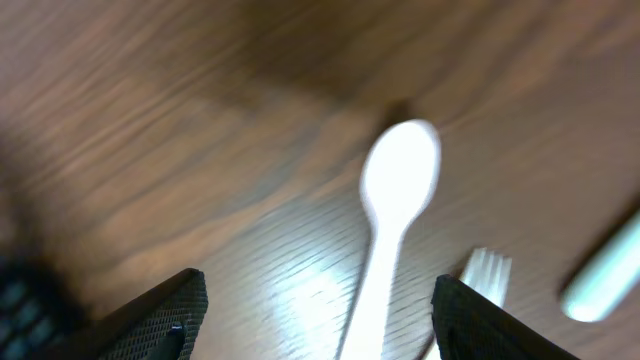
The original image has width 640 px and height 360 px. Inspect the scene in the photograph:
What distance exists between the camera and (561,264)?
0.176 metres

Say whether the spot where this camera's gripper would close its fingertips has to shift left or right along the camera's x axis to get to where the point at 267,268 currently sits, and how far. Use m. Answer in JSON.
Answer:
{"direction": "left", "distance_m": 0.028}

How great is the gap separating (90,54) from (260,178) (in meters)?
0.109

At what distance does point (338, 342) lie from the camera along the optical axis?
19.2 cm

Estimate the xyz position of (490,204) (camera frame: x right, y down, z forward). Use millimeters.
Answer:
(92, 14, 172)

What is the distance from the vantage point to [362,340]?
7.44 inches

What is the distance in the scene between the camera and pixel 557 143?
0.164 m

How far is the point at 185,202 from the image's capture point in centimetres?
18.0

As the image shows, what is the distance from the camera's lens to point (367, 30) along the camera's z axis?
15.9cm

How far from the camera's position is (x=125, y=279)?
191 mm

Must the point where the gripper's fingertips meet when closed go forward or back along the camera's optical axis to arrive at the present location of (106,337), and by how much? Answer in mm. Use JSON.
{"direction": "back", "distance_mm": 36}

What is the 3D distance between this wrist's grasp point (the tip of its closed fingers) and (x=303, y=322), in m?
0.108

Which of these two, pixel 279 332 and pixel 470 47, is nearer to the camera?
pixel 470 47

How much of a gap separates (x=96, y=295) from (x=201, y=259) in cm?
7.1

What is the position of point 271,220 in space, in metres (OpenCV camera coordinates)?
(-0.025, 0.023, 0.180)

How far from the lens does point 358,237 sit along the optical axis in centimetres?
17.9

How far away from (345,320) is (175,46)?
0.177 m

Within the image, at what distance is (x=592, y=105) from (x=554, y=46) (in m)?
0.036

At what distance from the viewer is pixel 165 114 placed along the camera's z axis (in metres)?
0.172

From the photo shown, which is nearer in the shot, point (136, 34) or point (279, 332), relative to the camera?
point (136, 34)

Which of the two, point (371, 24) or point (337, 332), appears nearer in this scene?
point (371, 24)

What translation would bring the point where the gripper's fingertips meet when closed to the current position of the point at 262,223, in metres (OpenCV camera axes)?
(-0.030, -0.010, 0.086)

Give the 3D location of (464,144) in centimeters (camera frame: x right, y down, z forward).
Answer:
(7.6, -1.8, 16.7)

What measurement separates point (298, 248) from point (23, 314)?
0.147 metres

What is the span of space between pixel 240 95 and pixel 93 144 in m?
0.087
